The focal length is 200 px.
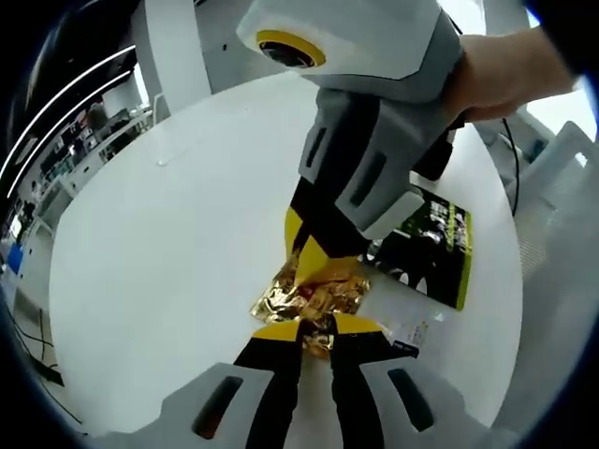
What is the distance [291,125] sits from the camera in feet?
1.093

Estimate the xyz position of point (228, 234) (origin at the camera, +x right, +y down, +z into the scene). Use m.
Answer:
(-0.071, 0.009, 0.178)

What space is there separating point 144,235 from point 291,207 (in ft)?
0.663

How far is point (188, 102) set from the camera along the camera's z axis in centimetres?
196.6

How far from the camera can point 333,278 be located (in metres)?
0.126

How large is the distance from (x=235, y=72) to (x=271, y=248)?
11.021 ft

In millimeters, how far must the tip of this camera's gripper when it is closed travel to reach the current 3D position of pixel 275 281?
24

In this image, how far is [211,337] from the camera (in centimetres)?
11.6

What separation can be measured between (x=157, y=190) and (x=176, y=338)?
0.239 meters

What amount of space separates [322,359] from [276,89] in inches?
31.83

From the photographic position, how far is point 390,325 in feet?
0.370

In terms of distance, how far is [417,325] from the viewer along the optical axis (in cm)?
10.9

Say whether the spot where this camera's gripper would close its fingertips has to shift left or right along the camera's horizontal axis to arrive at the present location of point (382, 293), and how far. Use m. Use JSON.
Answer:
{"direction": "right", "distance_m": 0.059}

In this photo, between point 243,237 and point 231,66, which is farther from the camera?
point 231,66

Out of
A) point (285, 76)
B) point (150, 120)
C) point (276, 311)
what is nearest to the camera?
point (276, 311)

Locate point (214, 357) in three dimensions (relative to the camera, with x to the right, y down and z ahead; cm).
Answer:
(-6.3, 9.4, 10.6)

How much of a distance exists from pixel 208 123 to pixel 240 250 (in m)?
0.448

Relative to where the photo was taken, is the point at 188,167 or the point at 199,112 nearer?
the point at 188,167

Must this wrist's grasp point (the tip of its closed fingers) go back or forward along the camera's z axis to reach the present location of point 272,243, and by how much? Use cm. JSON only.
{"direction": "forward", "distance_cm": 4.3}

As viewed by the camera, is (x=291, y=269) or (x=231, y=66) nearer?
(x=291, y=269)

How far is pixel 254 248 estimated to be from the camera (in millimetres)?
166

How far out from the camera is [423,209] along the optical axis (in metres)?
0.171

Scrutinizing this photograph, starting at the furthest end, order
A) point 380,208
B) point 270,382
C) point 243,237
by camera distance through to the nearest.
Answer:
1. point 243,237
2. point 380,208
3. point 270,382

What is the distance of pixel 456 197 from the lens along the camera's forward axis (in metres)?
0.184

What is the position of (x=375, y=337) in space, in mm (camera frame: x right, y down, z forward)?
(32, 50, 74)

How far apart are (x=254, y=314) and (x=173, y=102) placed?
2834mm

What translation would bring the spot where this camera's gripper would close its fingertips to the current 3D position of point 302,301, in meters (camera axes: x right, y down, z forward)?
(0.002, 0.001, 0.001)
